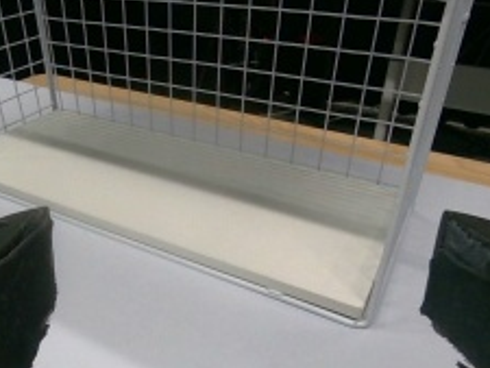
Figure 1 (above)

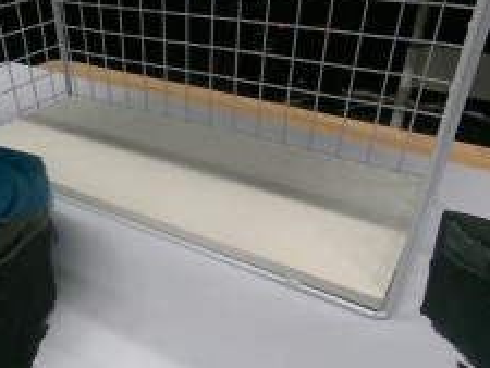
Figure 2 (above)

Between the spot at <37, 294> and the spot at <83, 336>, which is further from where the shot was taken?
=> The spot at <83, 336>
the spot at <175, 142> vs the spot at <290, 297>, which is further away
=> The spot at <175, 142>
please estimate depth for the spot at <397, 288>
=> 0.282 m
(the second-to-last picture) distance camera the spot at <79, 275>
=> 0.315 m
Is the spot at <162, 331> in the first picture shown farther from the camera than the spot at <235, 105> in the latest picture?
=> No
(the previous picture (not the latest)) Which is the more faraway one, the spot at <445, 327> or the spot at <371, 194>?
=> The spot at <371, 194>
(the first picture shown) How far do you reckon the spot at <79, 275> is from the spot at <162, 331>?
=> 0.080 m
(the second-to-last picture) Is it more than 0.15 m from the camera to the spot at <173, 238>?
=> Yes
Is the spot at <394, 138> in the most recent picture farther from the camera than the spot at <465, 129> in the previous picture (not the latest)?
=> No
